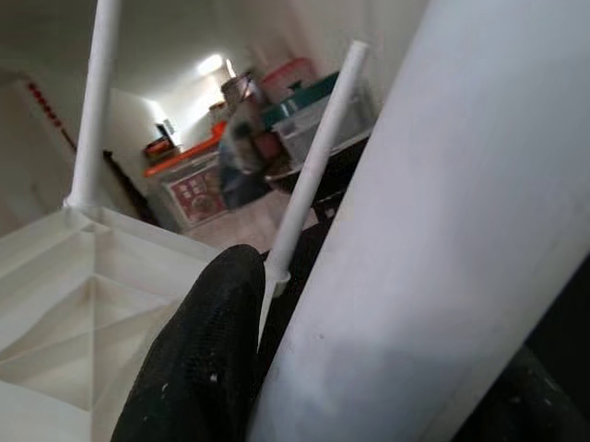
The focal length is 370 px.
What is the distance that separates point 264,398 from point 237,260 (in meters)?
0.029

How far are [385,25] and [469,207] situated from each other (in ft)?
2.893

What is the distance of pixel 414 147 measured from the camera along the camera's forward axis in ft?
0.200

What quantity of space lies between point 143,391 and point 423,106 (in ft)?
0.207

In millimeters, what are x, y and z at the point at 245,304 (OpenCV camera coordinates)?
(-10, 17, 72)

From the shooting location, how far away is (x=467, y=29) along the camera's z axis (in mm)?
57

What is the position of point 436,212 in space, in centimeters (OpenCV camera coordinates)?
(2.2, -0.1, 5.9)

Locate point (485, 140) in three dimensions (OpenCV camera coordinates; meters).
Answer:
(0.028, -0.012, 0.055)

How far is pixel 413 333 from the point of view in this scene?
0.059 metres

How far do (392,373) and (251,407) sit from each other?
28mm

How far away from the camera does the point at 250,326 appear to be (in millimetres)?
71

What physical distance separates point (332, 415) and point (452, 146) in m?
0.047

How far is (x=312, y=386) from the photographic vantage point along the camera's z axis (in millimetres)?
61

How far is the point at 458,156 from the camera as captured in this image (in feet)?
0.188

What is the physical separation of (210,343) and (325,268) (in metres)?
0.023

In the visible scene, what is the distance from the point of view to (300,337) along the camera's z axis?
6.4cm

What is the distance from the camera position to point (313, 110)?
3.220ft

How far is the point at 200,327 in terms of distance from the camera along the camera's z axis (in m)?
0.063
